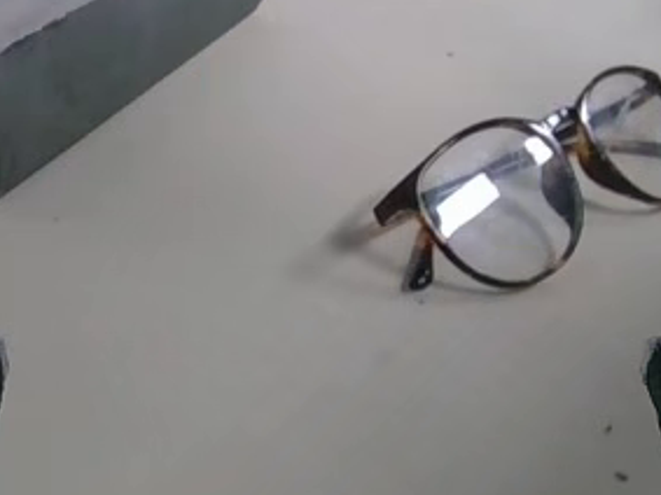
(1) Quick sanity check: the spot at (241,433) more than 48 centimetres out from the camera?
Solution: Nope.
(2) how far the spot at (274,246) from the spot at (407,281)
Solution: 3.8 centimetres or so.
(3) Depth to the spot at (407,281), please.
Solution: It's roughly 25.4 centimetres from the lens.
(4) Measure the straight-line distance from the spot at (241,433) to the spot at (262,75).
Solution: They're about 15.8 centimetres apart.
